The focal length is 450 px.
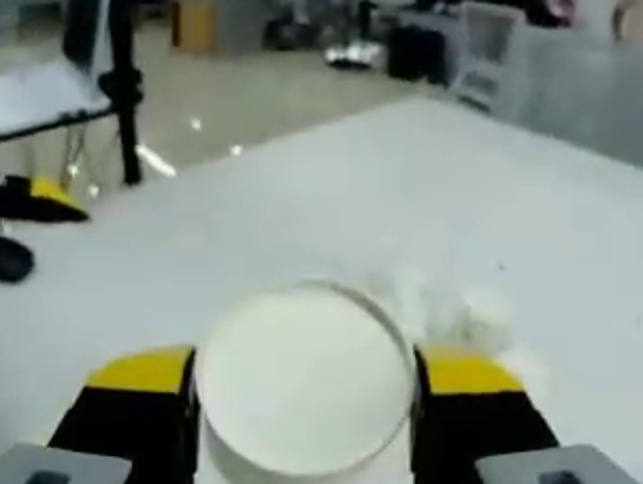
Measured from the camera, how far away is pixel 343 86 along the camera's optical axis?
13.564 feet

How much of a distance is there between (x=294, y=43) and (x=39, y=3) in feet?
10.87

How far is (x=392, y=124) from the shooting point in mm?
1010

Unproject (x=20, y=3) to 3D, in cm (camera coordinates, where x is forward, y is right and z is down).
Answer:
(400.9, -368.6, -271.6)

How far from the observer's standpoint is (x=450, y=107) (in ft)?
3.80

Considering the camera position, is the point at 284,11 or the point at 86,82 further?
the point at 284,11

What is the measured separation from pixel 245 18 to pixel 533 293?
16.460 feet

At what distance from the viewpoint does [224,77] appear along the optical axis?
4.17m

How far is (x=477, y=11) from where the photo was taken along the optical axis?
6.402 feet

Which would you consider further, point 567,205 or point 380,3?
point 380,3

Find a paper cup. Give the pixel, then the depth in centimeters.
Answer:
(303, 395), 10.0 centimeters

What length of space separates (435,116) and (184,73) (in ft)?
12.71

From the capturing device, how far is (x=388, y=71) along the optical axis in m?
4.45

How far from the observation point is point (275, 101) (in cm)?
365.5

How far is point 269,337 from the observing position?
108 millimetres

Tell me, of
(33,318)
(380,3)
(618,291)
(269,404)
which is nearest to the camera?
(269,404)

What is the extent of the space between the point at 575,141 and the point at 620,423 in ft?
2.69

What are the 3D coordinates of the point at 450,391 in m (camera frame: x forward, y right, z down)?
(0.095, 0.029, 0.034)
